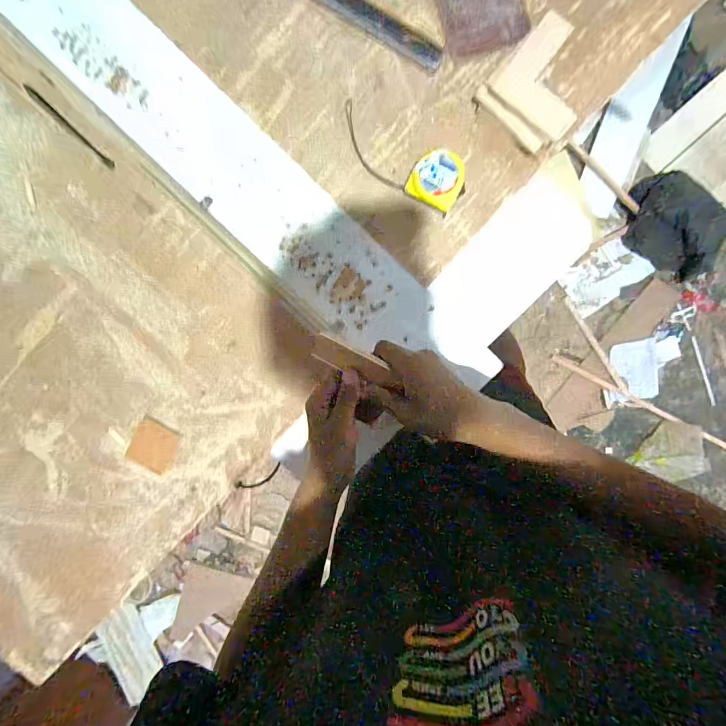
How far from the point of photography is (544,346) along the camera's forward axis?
1.31 meters

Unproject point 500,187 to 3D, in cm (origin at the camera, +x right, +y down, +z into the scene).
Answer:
(18.0, -23.0, 50.8)

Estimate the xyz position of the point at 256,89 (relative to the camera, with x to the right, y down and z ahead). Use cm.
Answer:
(-13.9, -35.7, 50.6)

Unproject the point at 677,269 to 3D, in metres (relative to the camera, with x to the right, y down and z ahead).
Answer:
(1.018, -0.302, 1.254)

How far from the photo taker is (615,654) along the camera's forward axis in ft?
1.01

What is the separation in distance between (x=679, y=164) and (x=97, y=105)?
155.4 cm

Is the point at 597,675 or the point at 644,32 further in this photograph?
the point at 644,32

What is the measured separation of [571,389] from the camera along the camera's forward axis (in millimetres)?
1334

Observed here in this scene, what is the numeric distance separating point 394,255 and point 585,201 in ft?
3.35

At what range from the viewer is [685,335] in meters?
1.30

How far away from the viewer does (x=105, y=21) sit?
49.7 centimetres

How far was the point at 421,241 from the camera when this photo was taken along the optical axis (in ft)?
1.70

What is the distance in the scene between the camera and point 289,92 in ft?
1.66

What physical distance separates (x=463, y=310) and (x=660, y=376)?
3.916ft

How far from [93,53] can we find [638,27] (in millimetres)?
687

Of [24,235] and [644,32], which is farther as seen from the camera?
[24,235]

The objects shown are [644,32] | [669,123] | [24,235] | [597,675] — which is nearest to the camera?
[597,675]

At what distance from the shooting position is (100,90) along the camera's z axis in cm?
50.5

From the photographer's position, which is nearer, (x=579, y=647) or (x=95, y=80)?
(x=579, y=647)

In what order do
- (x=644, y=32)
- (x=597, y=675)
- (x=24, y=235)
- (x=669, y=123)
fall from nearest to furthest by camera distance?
(x=597, y=675) < (x=644, y=32) < (x=24, y=235) < (x=669, y=123)

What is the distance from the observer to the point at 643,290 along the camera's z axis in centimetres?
127.7

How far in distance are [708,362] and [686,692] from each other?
141.0cm

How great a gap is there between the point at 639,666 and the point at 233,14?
2.643 feet
